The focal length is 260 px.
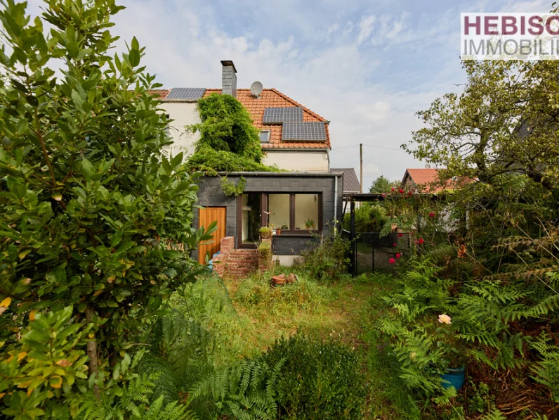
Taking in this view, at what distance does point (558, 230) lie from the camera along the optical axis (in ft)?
10.4

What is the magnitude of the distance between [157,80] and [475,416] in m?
3.80

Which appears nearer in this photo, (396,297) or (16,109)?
(16,109)

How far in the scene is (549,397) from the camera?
229 cm

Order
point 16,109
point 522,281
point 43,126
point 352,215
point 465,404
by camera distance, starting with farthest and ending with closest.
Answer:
point 352,215 → point 522,281 → point 465,404 → point 43,126 → point 16,109

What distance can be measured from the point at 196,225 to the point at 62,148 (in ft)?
23.8

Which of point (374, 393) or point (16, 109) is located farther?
point (374, 393)

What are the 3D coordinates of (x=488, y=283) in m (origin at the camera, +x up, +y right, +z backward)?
(-1.07, 3.03, -3.71)

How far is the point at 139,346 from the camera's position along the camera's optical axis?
165 centimetres

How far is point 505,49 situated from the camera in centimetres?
470

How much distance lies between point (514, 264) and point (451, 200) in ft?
6.58

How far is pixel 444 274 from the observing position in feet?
15.7

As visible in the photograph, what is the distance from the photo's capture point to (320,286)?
6389mm

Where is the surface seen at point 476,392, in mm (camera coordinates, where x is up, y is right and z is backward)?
(-1761, 1911, -2479)

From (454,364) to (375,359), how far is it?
3.03 feet

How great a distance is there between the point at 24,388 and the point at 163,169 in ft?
3.44

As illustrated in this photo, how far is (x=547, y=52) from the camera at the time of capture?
405 centimetres

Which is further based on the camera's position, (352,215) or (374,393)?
(352,215)

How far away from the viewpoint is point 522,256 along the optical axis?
379cm

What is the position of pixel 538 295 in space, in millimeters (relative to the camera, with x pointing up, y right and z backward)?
(-1065, 3248, -3191)

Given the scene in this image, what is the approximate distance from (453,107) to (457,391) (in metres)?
5.43

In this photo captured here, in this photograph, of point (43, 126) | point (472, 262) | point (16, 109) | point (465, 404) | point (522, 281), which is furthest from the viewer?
point (472, 262)

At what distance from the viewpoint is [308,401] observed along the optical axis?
2.21 meters
